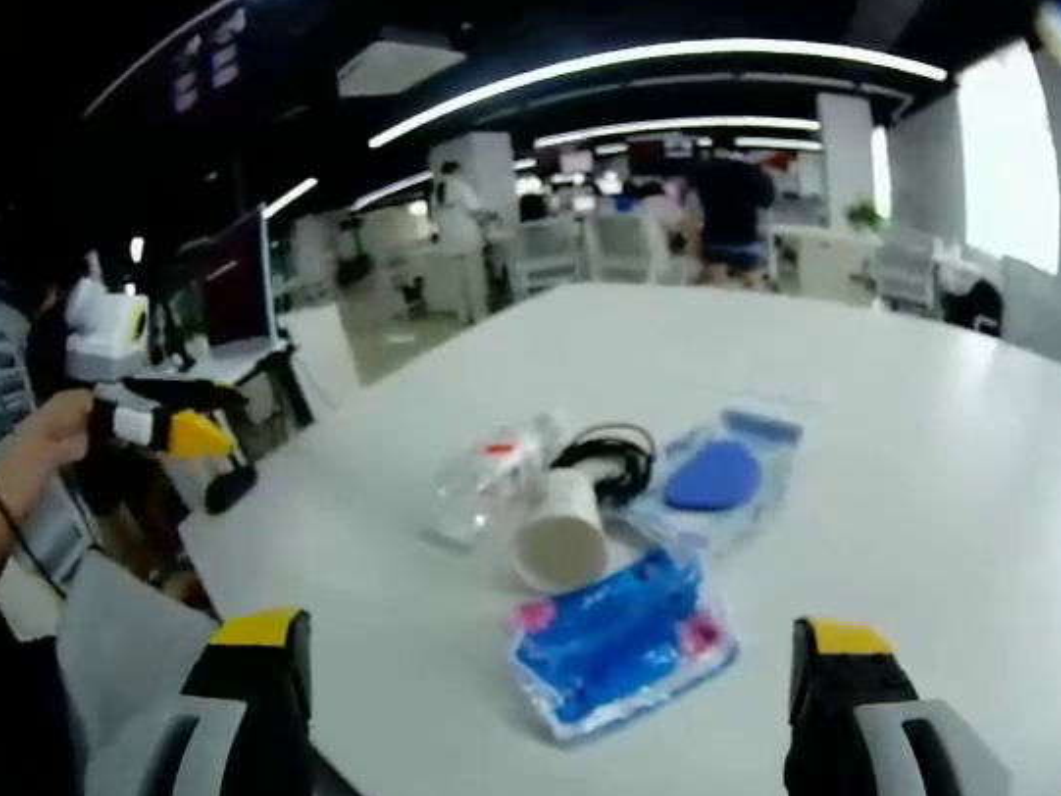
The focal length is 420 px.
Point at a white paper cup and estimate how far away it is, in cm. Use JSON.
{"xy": [559, 542], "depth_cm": 27.9}
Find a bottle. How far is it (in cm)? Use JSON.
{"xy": [487, 487], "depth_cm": 36.4}
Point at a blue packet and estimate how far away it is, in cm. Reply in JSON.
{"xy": [605, 653], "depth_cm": 22.5}
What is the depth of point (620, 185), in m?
3.218
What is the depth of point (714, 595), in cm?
26.8
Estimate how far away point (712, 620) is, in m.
0.241
